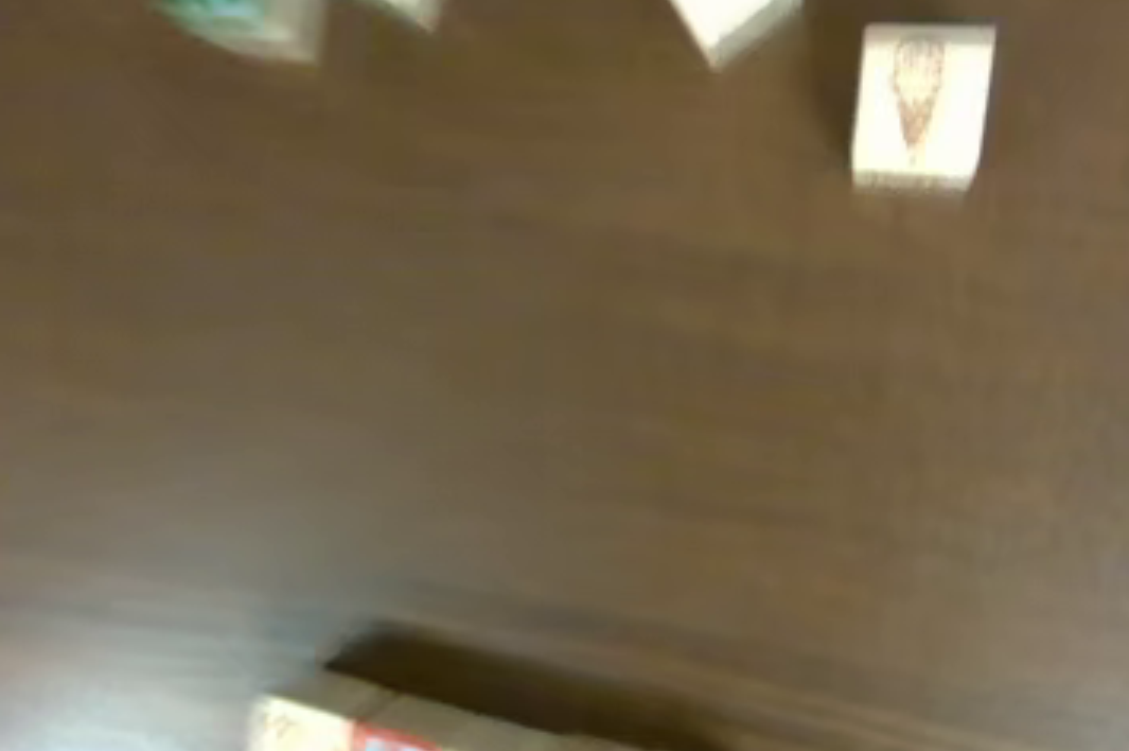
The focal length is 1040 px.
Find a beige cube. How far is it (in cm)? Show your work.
Position in the image: (927, 62)
Edges: (860, 100), (987, 112)
Size in the image = sqrt((987 - 860)**2 + (112 - 100)**2) = 128 px
Real size ~ 3.0 cm
Depth = focal length * real size / size in the image = 1040 * 3.0 / 128 = 24.4 cm
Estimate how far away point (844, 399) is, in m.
0.293
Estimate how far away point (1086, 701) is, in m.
0.292
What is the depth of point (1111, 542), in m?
0.283
